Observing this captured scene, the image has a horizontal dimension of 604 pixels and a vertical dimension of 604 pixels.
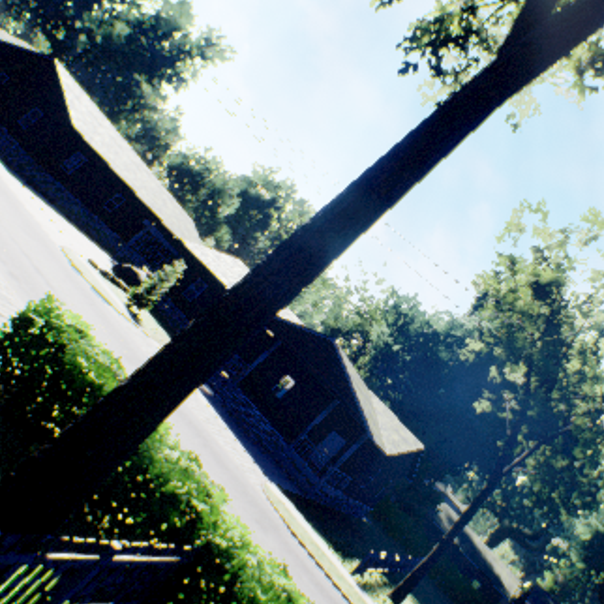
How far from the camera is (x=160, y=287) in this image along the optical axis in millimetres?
34128

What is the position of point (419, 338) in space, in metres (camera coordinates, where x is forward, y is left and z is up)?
(55.20, -11.23, -3.45)

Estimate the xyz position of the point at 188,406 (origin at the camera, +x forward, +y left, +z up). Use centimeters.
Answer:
(2511, 432, -419)

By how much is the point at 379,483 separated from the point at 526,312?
59.2 feet

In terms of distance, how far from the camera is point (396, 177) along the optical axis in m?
6.74

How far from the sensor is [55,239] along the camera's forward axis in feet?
104

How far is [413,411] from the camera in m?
54.4

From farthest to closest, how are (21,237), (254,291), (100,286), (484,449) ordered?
(484,449) > (100,286) > (21,237) > (254,291)

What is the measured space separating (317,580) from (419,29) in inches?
659

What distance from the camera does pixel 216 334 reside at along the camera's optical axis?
6.72 metres

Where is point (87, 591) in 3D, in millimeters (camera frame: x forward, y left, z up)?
(7725, 2503, -3497)

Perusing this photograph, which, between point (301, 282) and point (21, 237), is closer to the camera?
point (301, 282)

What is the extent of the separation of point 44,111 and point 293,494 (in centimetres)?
3133

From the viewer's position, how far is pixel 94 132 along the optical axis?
1786 inches

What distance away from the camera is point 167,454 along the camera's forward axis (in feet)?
34.1

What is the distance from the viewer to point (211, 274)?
43.9m

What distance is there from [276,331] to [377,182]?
28.5m

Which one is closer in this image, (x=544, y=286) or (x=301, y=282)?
(x=301, y=282)

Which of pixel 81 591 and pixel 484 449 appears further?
pixel 484 449

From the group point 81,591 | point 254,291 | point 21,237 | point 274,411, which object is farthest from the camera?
point 274,411

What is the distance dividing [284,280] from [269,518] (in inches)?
631

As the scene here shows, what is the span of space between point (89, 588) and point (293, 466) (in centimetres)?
2988

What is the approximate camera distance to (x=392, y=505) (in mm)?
52465
